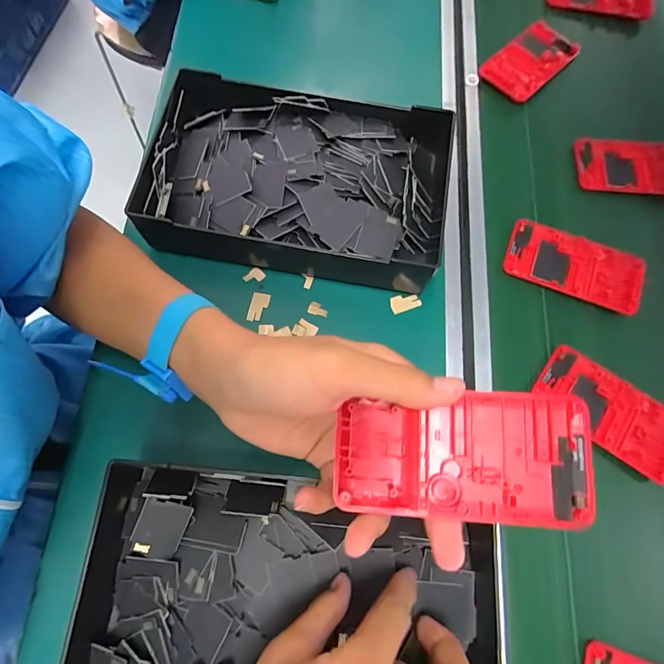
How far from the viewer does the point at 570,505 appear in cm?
19.6

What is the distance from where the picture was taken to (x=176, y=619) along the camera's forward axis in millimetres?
266

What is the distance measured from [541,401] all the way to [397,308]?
0.612 feet

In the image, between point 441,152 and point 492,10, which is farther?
point 492,10

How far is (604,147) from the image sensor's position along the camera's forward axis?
0.449 m

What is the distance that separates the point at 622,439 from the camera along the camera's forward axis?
1.124 ft

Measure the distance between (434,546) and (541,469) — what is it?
6.4 cm

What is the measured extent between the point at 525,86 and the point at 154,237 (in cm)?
42.9

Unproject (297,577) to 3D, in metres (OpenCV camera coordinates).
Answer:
(-0.023, 0.165, 0.275)

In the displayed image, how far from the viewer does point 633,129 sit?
0.499 meters

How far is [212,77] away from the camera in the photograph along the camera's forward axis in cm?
37.8

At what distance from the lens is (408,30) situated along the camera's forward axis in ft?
2.242

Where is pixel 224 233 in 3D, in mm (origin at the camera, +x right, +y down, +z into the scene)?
(-88, -79, 335)

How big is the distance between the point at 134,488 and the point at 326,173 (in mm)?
292

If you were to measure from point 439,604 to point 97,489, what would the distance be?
0.263m

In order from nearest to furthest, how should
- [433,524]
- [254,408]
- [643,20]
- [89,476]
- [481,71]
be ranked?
[433,524]
[254,408]
[89,476]
[481,71]
[643,20]

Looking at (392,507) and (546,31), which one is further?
(546,31)

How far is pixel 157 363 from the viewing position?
25.4cm

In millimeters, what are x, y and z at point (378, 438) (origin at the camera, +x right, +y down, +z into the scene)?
(24, 56, 216)

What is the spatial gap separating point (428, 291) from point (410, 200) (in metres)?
0.081

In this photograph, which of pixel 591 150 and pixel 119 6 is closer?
pixel 591 150

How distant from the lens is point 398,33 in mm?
690

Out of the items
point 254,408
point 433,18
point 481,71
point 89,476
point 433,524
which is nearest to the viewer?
point 433,524
